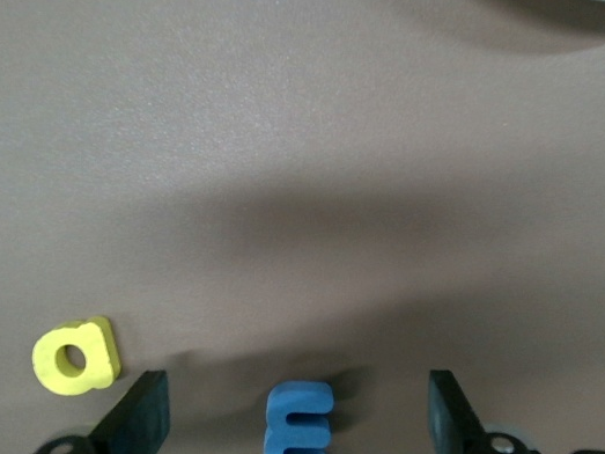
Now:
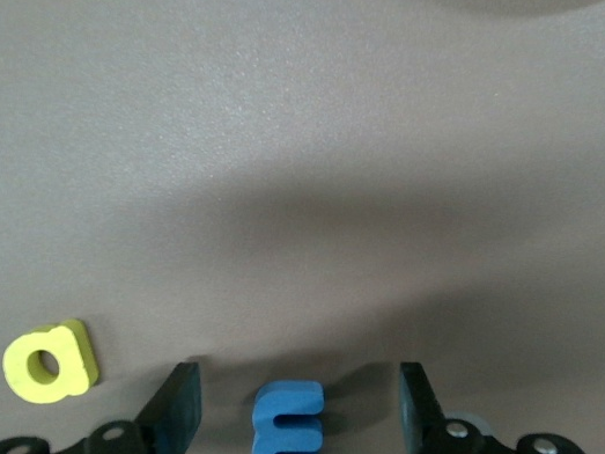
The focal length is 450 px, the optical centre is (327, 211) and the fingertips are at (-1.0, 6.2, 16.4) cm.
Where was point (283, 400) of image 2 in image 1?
[295, 399]
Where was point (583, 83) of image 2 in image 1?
[584, 118]
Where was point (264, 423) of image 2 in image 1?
[277, 420]
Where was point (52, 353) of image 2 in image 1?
[80, 348]
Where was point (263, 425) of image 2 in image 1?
[275, 422]
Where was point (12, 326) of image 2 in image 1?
[40, 320]
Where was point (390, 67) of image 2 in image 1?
[410, 94]
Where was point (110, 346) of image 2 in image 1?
[133, 343]
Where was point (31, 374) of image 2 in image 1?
[59, 367]
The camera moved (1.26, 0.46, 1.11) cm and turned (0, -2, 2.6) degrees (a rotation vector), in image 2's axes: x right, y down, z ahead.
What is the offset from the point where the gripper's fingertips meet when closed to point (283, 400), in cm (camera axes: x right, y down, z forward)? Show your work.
Match in image 1: (295, 399)
Lens distortion: small
Corrected for the turn = (295, 399) rotated by (0, 2, -2.6) degrees = (319, 400)
Disparity in x = 319 − 283 = 36 px
Pixels from centre = 319 − 327 = -8 px
Depth = (focal length × move right − pixels from centre × move ahead) / disparity = (450 × 1.26 − (-8) × 1.11) / 36 = (567 − (-8.88)) / 36 = 575.88 / 36 = 16.0 cm
Right of the camera = (x − centre x) × depth / focal length = (283 − 327) × 16.0 / 450 = -1.6 cm
Down from the camera = (y − centre y) × depth / focal length = (400 − 211) × 16.0 / 450 = 6.7 cm
From the fingertips = (right, down, depth) − fingertips = (-1.6, 6.7, 16.0) − (-1.0, 6.2, 16.4) = (-0.6, 0.5, -0.4) cm
Is that point where the fingertips would close? yes
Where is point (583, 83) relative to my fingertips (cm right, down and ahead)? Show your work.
Match in image 1: (584, 118)
Lens distortion: small
Corrected for the turn = (584, 118) rotated by (0, 2, -2.6) degrees = (601, 104)
Disparity in y = 104 − 83 = 21 px
Pixels from centre = 104 − 211 = -107 px
Depth = (focal length × move down − pixels from centre × move ahead) / disparity = (450 × 0.46 − (-107) × 1.11) / 21 = (207 − (-118.77)) / 21 = 325.77 / 21 = 15.5 cm
Right of the camera = (x − centre x) × depth / focal length = (583 − 327) × 15.5 / 450 = 8.8 cm
Down from the camera = (y − centre y) × depth / focal length = (83 − 211) × 15.5 / 450 = -4.4 cm
From the fingertips = (right, down, depth) − fingertips = (8.8, -4.4, 15.5) − (-1.0, 6.2, 16.4) = (9.8, -10.6, -0.9) cm
Is that point where the fingertips would close? no
